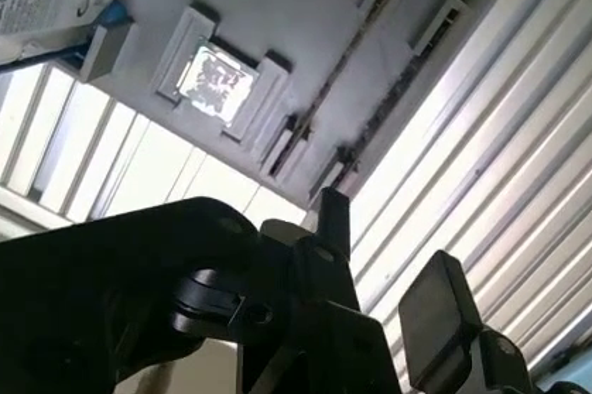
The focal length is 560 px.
Does the square silver processor chip near column 215, row 82 have a width larger than 2.3 centimeters? (Y/N)
Y

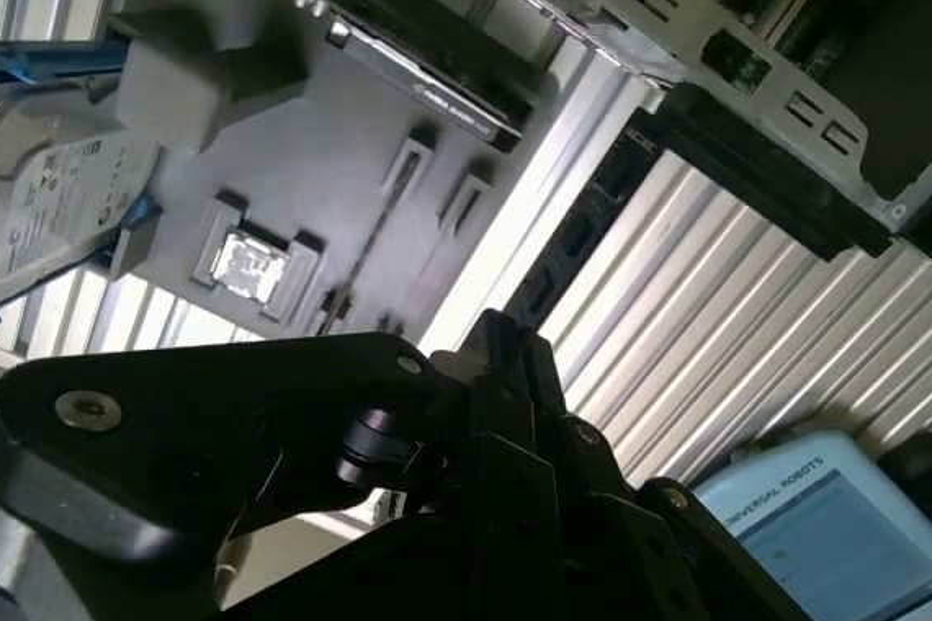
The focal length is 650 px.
Does the square silver processor near column 249, row 268 have a width larger than 5 centimeters? (Y/N)
N

